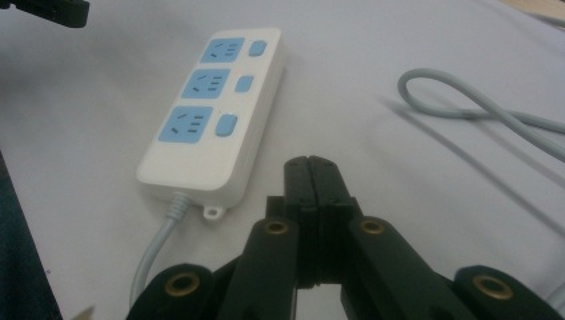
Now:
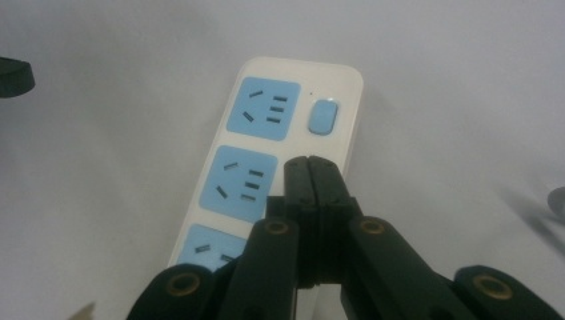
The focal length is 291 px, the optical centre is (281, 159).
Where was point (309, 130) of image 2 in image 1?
[248, 54]
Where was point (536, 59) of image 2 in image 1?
[393, 36]
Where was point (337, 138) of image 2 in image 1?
[263, 59]
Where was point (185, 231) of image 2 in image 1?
[171, 110]
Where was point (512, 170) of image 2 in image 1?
[384, 88]
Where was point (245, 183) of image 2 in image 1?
[210, 83]
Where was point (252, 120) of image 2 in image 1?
[215, 56]
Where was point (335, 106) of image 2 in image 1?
[264, 43]
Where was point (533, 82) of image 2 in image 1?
[393, 46]
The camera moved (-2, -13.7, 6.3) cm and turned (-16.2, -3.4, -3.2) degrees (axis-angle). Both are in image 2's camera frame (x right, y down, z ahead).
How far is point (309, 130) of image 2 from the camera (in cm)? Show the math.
Same point in image 1: (248, 54)
Lens distortion: small
With the camera's turn undone = (248, 54) rotated by (16.2, 3.4, 3.2) degrees = (271, -53)
Shift in y = -53 − 130 = -183 px
Pixels from centre = -53 − 159 = -212 px
Depth = (focal length × move down − pixels from centre × move ahead) ÷ shift = (291 × (-13.7) − (-212) × 6.3) ÷ (-183) = (-3986.7 − (-1335.6)) ÷ (-183) = -2651.1 ÷ (-183) = 14.5 cm
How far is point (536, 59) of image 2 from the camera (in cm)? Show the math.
Same point in image 1: (393, 36)
Lens distortion: small
With the camera's turn undone = (393, 36) rotated by (16.2, 3.4, 3.2) degrees = (448, -74)
Shift in y = -74 − 59 = -133 px
Pixels from centre = -74 − 159 = -233 px
Depth = (focal length × move down − pixels from centre × move ahead) ÷ shift = (291 × (-13.7) − (-233) × 6.3) ÷ (-133) = (-3986.7 − (-1467.9)) ÷ (-133) = -2518.8 ÷ (-133) = 18.9 cm
